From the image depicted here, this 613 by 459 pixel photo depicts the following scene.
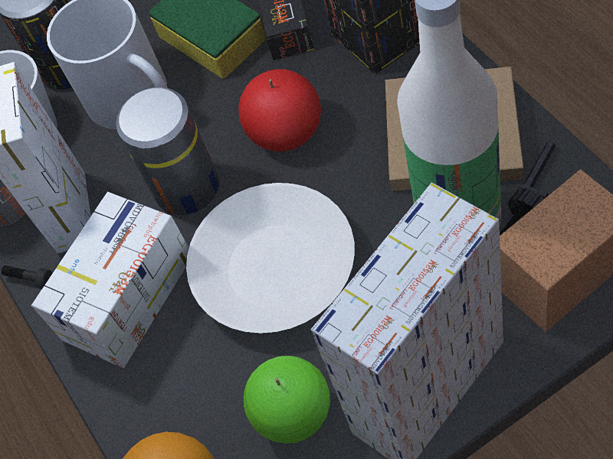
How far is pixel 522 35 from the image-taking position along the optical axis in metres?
2.12

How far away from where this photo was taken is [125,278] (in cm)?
90.9

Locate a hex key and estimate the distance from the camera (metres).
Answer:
[539,168], 0.970 metres

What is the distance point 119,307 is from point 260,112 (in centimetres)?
22.6

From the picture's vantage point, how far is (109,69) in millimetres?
1013

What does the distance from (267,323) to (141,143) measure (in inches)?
7.54

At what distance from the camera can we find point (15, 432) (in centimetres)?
186.6

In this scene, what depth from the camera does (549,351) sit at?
88.7 cm

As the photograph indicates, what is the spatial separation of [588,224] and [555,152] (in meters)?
0.15

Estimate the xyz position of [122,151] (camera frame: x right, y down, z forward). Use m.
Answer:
(-0.186, -0.079, 1.075)

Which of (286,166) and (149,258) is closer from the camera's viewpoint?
(149,258)

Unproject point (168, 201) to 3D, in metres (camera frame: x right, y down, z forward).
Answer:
(-0.131, -0.026, 0.999)

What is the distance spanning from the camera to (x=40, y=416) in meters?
1.87

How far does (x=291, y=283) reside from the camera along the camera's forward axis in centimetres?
95.8

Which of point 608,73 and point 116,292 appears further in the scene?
point 608,73

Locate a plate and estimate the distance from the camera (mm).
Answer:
(270, 258), 976 mm

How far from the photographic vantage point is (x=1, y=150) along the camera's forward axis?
881 mm

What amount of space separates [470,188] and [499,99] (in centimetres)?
18.2
